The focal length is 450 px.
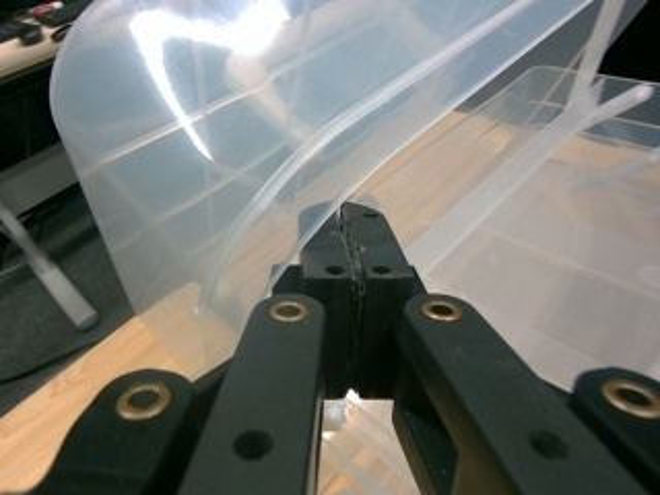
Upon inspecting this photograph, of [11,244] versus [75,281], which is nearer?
[75,281]

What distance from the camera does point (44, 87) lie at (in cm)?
88.5

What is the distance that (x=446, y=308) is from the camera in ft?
0.263

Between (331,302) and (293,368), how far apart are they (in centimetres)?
2.6

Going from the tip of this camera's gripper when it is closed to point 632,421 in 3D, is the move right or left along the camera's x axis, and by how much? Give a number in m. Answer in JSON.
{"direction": "right", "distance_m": 0.033}

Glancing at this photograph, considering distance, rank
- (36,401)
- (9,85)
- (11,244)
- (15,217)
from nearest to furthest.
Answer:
(36,401), (9,85), (15,217), (11,244)

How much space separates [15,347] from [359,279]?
1589mm

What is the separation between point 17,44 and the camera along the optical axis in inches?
40.64

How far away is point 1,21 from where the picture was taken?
3.883 feet

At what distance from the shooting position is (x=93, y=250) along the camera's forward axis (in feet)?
5.308

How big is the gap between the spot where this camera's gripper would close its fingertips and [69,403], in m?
0.370

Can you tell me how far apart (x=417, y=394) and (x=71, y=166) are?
170.0 centimetres

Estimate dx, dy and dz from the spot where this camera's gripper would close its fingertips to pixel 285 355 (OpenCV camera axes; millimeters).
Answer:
(-10, 14, -46)

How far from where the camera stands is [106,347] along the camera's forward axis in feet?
1.351

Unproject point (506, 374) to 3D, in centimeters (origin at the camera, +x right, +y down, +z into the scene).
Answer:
(2.4, 1.8, 6.3)

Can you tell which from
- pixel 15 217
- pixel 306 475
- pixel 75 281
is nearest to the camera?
pixel 306 475

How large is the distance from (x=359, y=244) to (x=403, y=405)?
0.035 meters

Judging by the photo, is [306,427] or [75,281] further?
[75,281]

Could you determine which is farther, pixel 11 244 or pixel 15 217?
pixel 11 244

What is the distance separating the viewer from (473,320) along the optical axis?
7.6 centimetres

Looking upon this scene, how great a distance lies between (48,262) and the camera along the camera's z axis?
1.503 meters

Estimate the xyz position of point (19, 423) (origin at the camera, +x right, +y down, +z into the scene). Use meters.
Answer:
(-0.262, 0.149, 0.360)

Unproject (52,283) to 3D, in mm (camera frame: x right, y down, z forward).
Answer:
(-938, 122, 1456)

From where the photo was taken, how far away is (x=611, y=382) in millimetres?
62

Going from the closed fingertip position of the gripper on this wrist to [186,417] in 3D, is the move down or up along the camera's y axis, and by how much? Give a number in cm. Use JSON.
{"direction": "down", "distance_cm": 2.0}

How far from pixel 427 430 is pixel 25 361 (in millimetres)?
1531
